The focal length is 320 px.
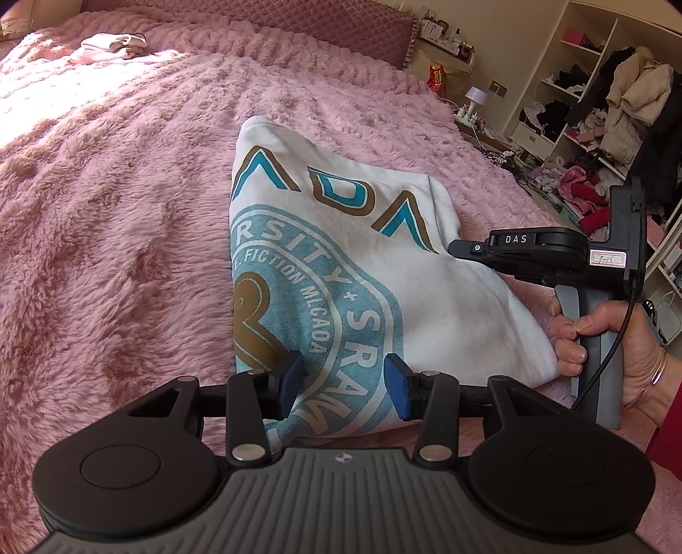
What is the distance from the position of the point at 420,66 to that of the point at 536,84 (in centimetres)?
127.1

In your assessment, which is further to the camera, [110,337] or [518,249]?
[518,249]

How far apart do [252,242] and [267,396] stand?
12.3cm

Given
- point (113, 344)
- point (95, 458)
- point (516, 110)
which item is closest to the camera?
point (95, 458)

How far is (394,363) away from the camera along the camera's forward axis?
4.86 inches

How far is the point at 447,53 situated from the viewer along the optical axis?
1558 mm

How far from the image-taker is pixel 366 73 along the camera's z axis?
4.009 feet

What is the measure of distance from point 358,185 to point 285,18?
1660 mm

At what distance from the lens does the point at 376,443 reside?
0.507 ft

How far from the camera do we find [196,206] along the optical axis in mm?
239

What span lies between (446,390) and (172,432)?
0.249 feet

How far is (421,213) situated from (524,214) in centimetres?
36.3

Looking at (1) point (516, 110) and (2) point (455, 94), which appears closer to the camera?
(2) point (455, 94)

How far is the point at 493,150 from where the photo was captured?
128.6cm

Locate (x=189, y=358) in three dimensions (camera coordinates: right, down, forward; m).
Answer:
(-0.082, 0.040, 0.155)

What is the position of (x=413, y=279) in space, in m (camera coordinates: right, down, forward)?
(0.049, -0.003, 0.213)

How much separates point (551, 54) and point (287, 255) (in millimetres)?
3010

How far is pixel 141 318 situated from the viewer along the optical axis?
16.0 centimetres

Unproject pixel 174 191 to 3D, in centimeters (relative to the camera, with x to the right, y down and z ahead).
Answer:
(-14.9, -8.2, 24.6)

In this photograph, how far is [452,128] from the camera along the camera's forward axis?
106.6 cm

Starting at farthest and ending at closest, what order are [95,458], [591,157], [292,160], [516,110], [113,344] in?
[516,110]
[591,157]
[292,160]
[113,344]
[95,458]

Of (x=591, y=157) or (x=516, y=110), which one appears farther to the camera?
(x=516, y=110)

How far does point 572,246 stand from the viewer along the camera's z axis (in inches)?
7.20
